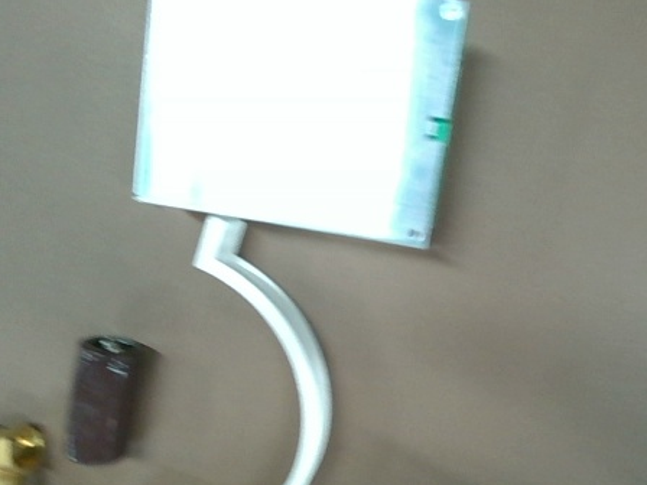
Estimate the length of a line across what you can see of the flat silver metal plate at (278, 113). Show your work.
Physical size: about 13.1 cm
Opposite edges: (142, 81), (450, 125)
Size in pixels = sqrt((450 - 142)^2 + (125 - 81)^2) = 311 px
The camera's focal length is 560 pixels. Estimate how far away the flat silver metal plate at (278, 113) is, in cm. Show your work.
Depth = focal length * physical size / size in pixels = 560 * 13.1 / 311 = 23.6 cm
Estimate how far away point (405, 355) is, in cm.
28.2
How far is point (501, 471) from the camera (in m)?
0.287
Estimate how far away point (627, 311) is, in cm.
26.8
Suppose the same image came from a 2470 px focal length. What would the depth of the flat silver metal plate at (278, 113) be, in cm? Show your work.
Depth = focal length * physical size / size in pixels = 2470 * 13.1 / 311 = 104.0 cm
